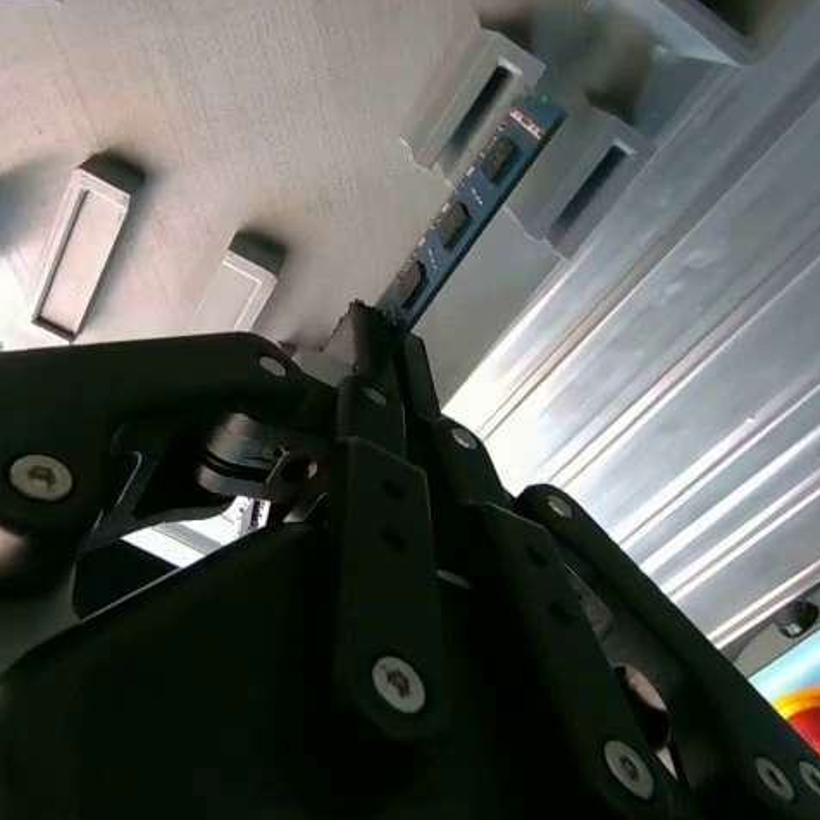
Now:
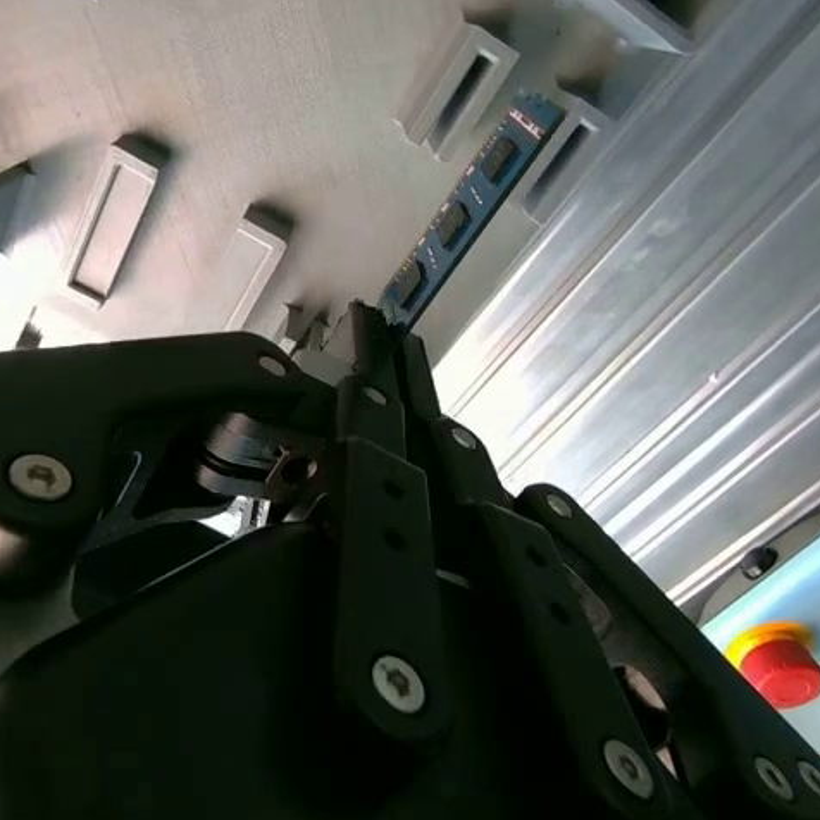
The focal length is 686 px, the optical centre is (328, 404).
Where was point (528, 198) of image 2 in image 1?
[552, 229]
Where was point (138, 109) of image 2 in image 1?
[109, 126]
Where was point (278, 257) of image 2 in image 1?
[268, 292]
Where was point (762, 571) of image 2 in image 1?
[802, 629]
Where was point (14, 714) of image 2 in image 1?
on the gripper
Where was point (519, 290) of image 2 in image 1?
[539, 324]
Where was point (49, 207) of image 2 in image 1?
[10, 235]
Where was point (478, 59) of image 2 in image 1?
[497, 71]
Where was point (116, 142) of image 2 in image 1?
[83, 164]
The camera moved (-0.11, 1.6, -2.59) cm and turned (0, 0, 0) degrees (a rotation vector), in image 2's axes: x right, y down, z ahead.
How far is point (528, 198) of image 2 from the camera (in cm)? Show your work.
Match in image 1: (552, 229)
Lens distortion: small
Without the rotation = (552, 229) rotated by (0, 0, 0) degrees = (552, 229)
Disparity in y = 229 - 198 = 31 px
Pixels from centre = 229 - 404 = -175 px
Depth = (focal length · move down - pixels from centre · move ahead) / disparity = (686 · 1.6 - (-175) · (-2.59)) / 31 = (1097.6 - 453.25) / 31 = 644.35 / 31 = 20.8 cm
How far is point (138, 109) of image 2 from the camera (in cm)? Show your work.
Match in image 1: (109, 126)
Lens distortion: small
Without the rotation = (109, 126) rotated by (0, 0, 0) degrees = (109, 126)
Disparity in x = 109 - 138 = -29 px
Pixels from centre = 109 - 328 = -219 px
Depth = (focal length · move right - pixels from centre · move ahead) / disparity = (686 · (-0.11) - (-219) · (-2.59)) / (-29) = (-75.46 - 567.21) / (-29) = -642.67 / (-29) = 22.2 cm
